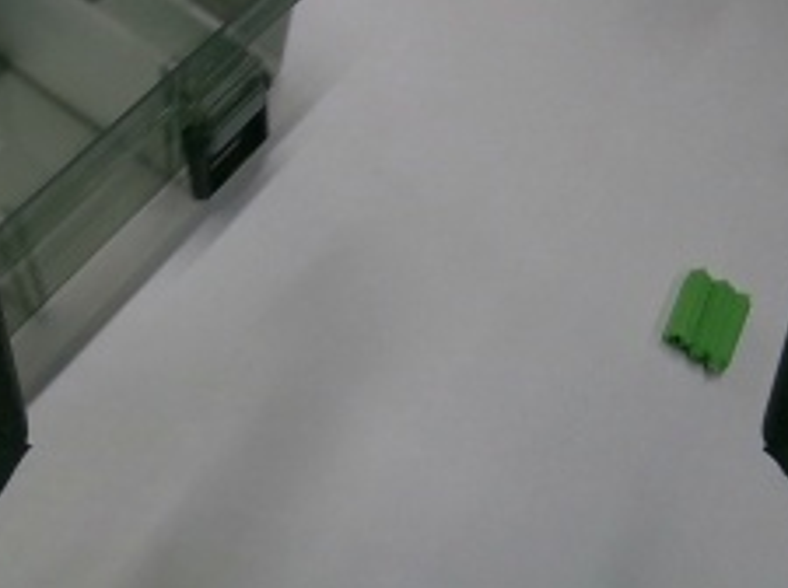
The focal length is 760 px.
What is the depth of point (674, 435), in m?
0.20
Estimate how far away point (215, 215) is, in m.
0.19
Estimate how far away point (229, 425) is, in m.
0.17
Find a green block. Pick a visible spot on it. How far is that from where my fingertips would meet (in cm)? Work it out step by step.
Where the fingertips would meet: at (383, 324), depth ≈ 10.8 cm
Green block: at (702, 320), depth ≈ 20.6 cm
Forward = object depth - fingertip depth = 20.6 - 10.8 = 9.8 cm
Right of the fingertips ≈ 9.1 cm
Down from the fingertips ≈ -0.6 cm
Straight-line distance = sqrt(forward^2 + right^2 + down^2) = sqrt(9.8^2 + 9.1^2 + (-0.6)^2) = 13.4 cm
